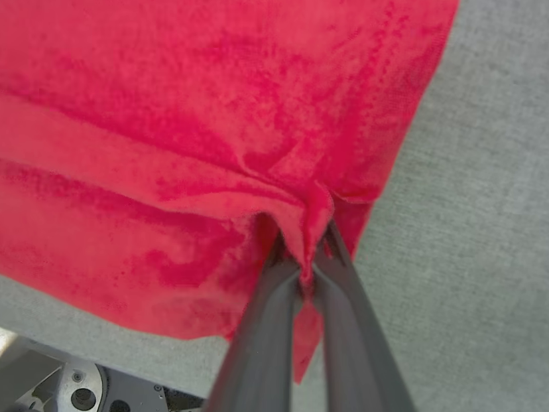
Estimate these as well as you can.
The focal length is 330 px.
Relative to the camera, the spot at pixel (25, 306) sits at a depth of 14.7 centimetres.
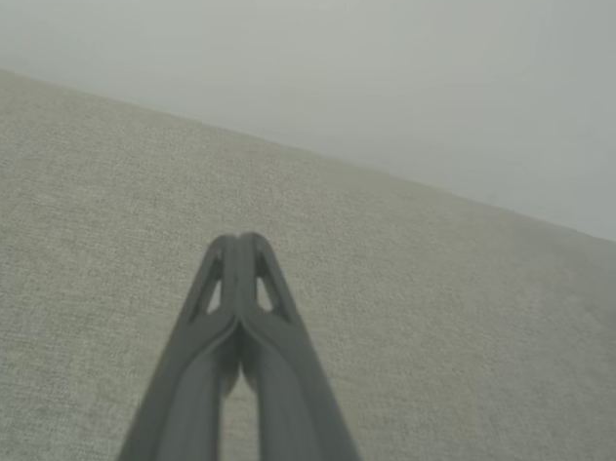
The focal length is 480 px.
Relative to the camera, the spot at pixel (431, 204) sits at a depth of 46.3 centimetres.
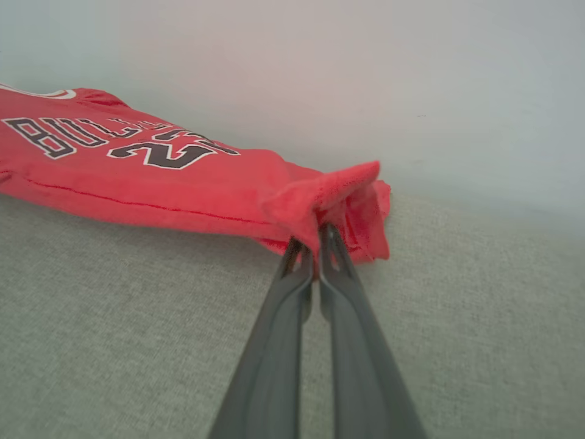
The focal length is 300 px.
Relative to the camera, the spot at pixel (411, 329) sits at a depth of 16.7 centimetres.
